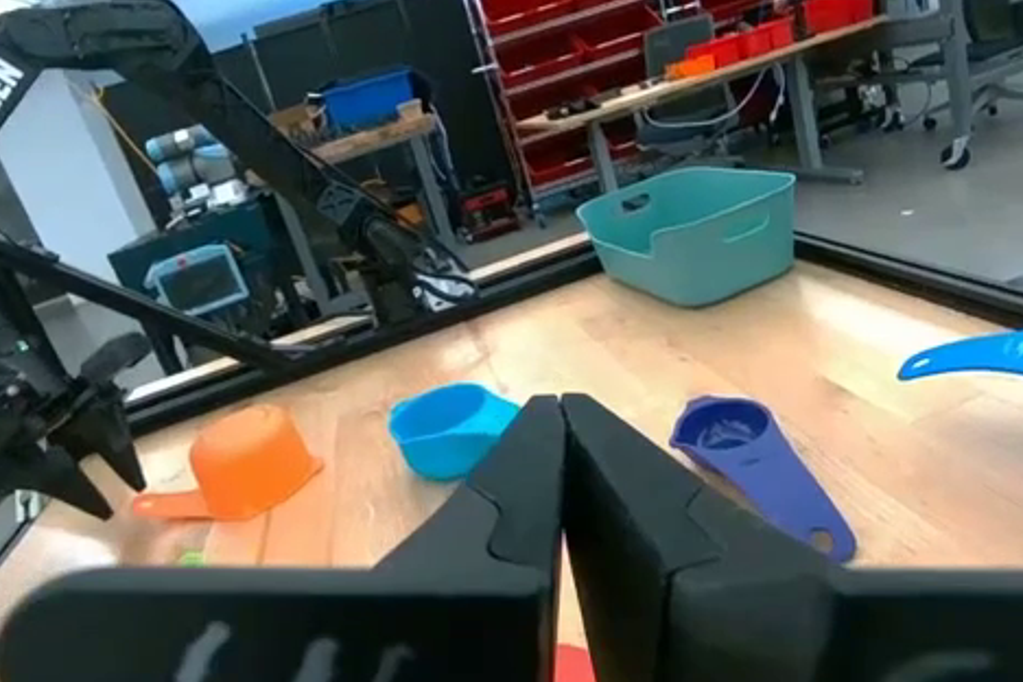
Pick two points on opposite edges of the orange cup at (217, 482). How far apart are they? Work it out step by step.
Real span ≈ 12.6 cm
Edge pixels: (162, 519), (297, 429)
Span in the image = √((297 - 162)² + (519 - 429)²) = 162 px
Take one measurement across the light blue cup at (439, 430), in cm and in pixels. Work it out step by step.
Real span ≈ 7.0 cm
Edge pixels: (407, 463), (482, 388)
Span in the image = √((482 - 407)² + (463 - 388)²) = 106 px
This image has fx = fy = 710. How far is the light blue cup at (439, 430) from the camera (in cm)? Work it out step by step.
Depth = focal length × real span / span in the image = 710 × 7.0 / 106 = 46.9 cm
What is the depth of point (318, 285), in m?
2.832
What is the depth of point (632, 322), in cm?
60.3
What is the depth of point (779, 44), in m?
3.273
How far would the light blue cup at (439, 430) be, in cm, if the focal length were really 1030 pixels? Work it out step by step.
Depth = focal length × real span / span in the image = 1030 × 7.0 / 106 = 68.0 cm
